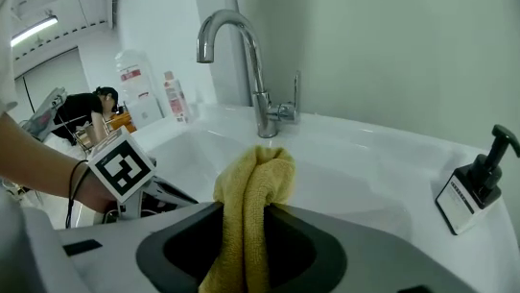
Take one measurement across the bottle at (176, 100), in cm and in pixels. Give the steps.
Real size: about 19.5 cm
Edges: (166, 72), (185, 122)
Size in the image = sqrt((185 - 166)^2 + (122 - 72)^2) = 53 px
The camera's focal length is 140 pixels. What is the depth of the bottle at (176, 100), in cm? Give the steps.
Depth = focal length * real size / size in the image = 140 * 19.5 / 53 = 51.5 cm
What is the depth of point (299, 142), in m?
0.292
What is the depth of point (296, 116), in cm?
27.0
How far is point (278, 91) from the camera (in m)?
0.490
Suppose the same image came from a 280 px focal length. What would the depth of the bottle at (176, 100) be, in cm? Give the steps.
Depth = focal length * real size / size in the image = 280 * 19.5 / 53 = 103.0 cm
